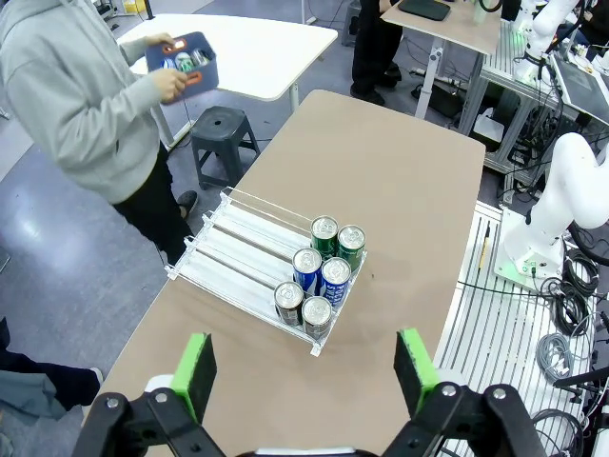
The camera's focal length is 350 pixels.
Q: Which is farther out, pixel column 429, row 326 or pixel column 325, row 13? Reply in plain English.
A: That's pixel column 325, row 13.
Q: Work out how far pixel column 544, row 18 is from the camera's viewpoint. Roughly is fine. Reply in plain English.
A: I'd say 1.02 m.
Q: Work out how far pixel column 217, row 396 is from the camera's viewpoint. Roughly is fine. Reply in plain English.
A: Approximately 0.60 m.
